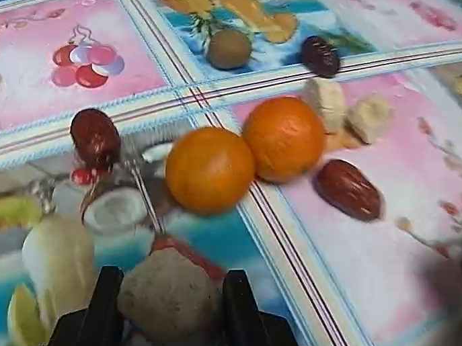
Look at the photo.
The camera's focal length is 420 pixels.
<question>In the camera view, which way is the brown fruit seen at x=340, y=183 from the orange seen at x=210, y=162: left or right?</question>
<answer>Right.</answer>
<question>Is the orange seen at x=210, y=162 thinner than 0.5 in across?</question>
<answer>No.</answer>
